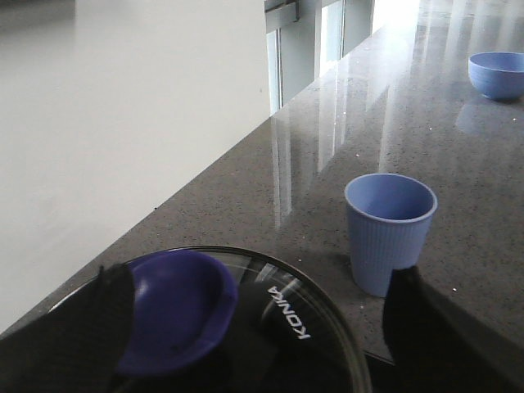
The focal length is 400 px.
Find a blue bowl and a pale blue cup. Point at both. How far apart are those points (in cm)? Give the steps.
Blue bowl: pixel (495, 71), depth: about 78.8 cm
Pale blue cup: pixel (391, 206), depth: about 42.0 cm
Offset in the image plane: about 39.6 cm
Depth offset = 78.8 - 42.0 = 36.8 cm
Straight-line distance = sqrt(offset in the image plane^2 + depth offset^2) = sqrt(39.6^2 + 36.8^2) = 54.1 cm
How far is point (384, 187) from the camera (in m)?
0.420
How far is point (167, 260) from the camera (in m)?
0.186
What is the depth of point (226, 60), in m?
0.641
